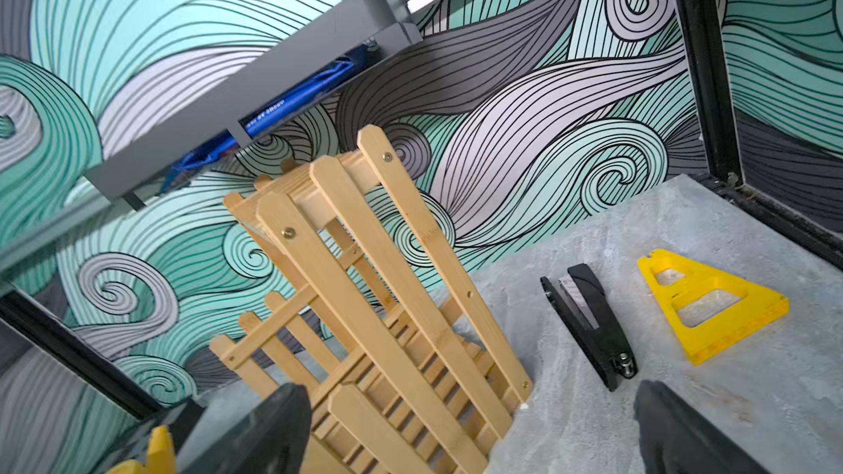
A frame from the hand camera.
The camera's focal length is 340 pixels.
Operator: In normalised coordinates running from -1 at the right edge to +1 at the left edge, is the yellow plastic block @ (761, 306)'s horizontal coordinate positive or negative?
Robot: negative
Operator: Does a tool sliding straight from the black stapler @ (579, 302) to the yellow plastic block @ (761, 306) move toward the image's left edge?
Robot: no
